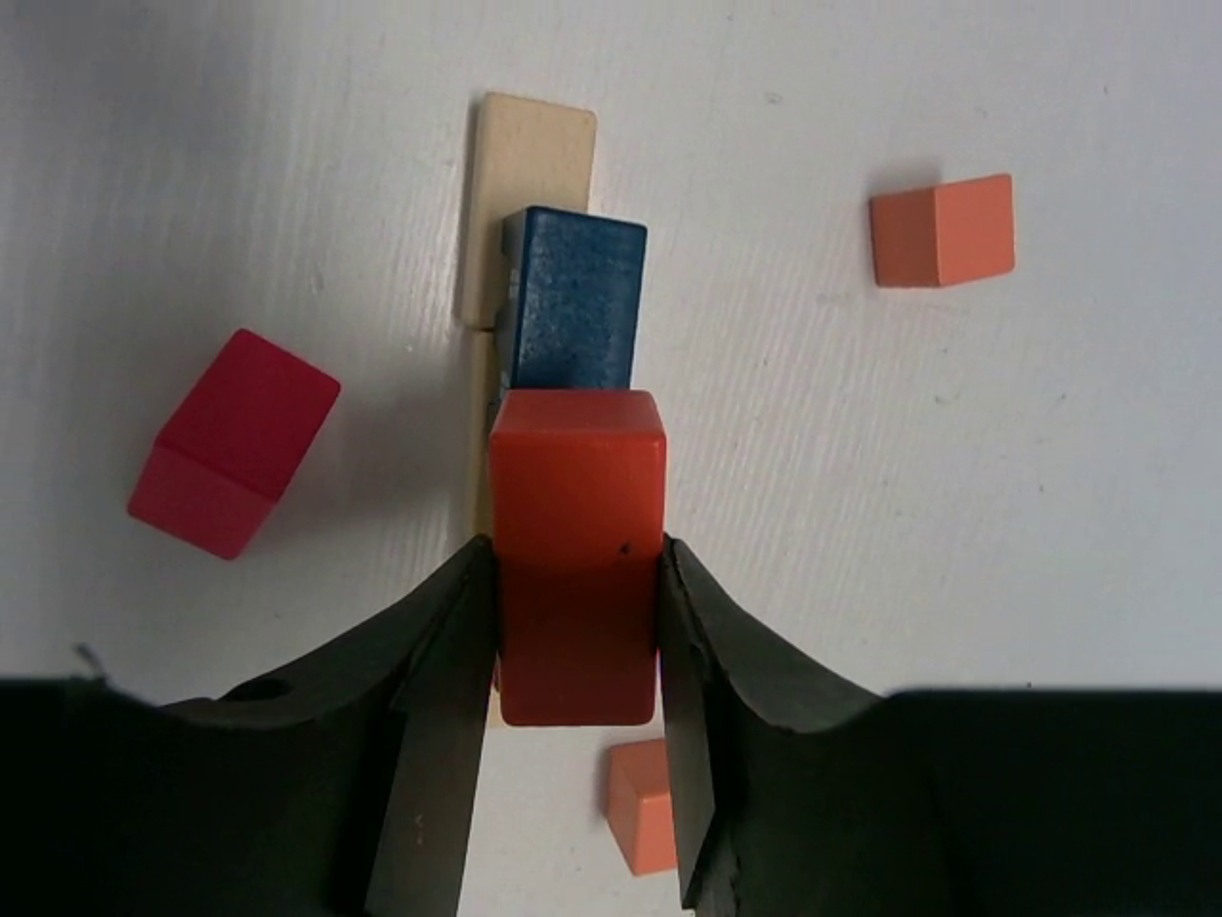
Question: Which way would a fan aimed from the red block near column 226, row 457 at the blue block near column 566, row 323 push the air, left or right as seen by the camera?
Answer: right

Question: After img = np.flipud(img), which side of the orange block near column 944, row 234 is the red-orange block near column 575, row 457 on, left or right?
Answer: left

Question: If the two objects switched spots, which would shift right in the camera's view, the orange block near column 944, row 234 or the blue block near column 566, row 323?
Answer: the blue block

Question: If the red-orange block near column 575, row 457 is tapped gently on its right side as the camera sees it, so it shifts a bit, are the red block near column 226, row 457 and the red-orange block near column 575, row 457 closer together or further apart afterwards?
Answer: closer together

